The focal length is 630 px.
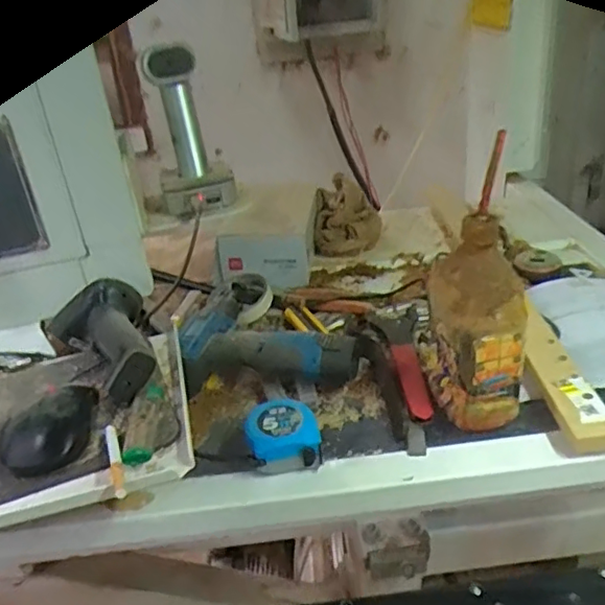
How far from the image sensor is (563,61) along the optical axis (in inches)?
49.72

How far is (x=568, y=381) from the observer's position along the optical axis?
596 millimetres

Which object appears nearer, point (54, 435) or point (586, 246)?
point (54, 435)

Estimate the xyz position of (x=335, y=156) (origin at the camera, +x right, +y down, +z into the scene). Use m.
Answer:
(0.114, -0.498, 2.132)

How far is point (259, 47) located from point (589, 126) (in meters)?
1.018

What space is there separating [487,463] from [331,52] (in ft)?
5.498

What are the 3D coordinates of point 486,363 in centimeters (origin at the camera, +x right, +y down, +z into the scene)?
(15.7, 5.2, 53.6)

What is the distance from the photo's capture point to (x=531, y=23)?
101.7 cm

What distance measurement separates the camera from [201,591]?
111.9 centimetres

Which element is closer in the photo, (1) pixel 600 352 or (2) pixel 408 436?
(2) pixel 408 436

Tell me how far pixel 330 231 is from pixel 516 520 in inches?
21.87

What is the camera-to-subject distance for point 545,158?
1.362 metres

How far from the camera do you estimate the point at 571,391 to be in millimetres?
582

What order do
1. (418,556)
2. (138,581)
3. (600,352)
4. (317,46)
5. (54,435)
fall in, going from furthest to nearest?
(317,46) → (138,581) → (418,556) → (600,352) → (54,435)

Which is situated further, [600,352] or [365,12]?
[365,12]

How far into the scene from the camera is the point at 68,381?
564 mm

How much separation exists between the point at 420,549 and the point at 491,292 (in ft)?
1.721

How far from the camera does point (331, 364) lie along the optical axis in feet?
2.027

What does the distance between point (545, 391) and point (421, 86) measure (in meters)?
1.751

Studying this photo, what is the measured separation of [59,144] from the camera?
56.4 cm

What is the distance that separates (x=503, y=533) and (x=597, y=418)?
0.546 m

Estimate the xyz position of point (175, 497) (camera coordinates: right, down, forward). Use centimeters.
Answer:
(-11.4, 17.5, 56.2)

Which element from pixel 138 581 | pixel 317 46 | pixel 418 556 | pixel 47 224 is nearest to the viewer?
pixel 47 224
